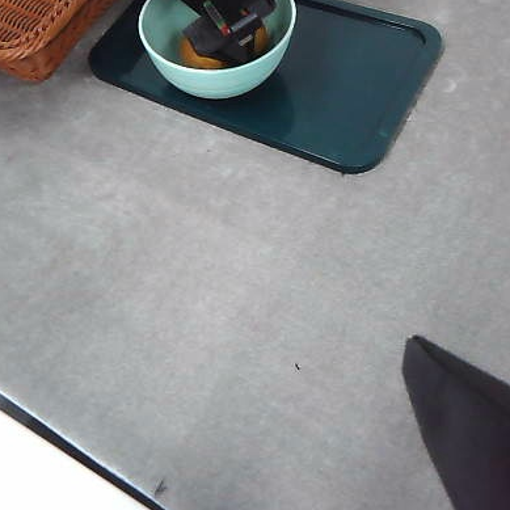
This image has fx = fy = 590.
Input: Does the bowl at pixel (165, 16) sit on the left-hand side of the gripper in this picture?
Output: Yes
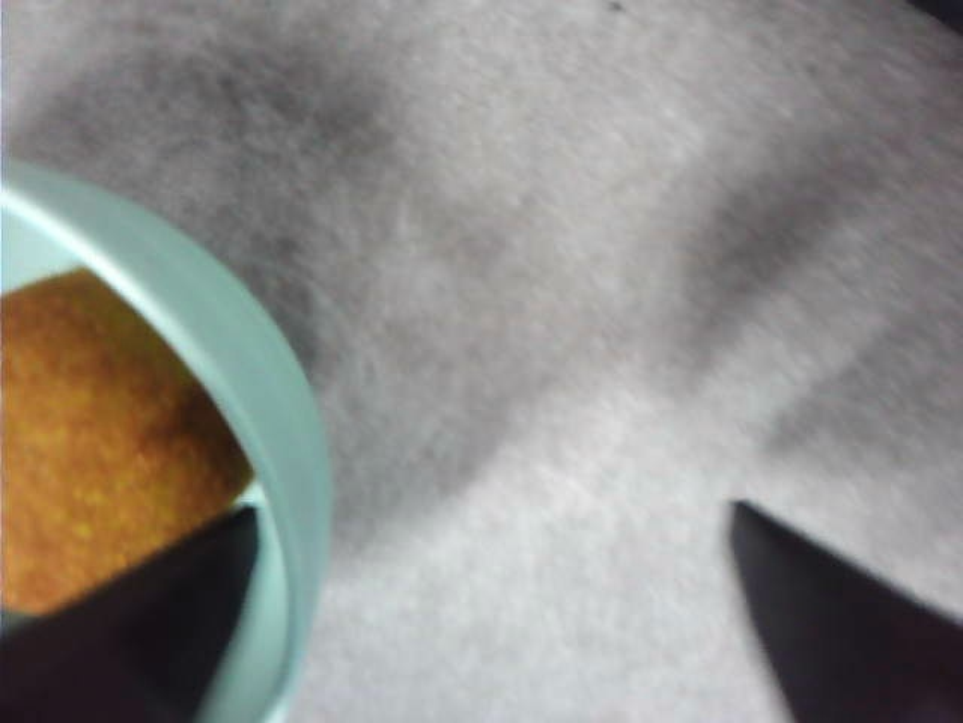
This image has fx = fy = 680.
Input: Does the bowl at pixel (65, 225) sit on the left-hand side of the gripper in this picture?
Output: Yes
